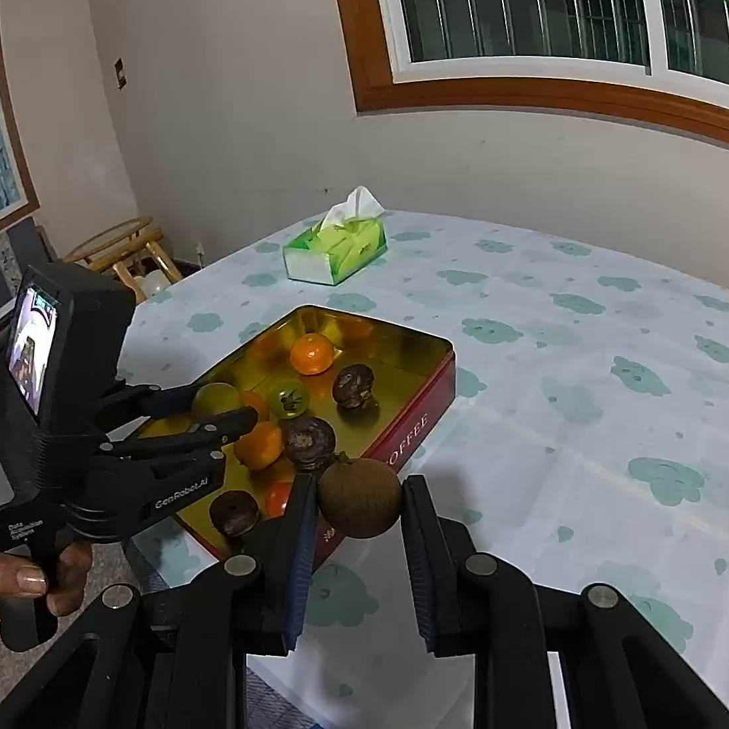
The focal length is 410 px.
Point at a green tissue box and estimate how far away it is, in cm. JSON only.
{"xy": [329, 255], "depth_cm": 52.7}
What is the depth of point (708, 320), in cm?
37.3
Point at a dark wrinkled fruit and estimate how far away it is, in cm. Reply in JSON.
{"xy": [355, 382], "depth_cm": 33.9}
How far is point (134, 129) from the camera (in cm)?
186.0
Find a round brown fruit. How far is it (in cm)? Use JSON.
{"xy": [311, 436], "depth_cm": 30.1}
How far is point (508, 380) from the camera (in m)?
0.352
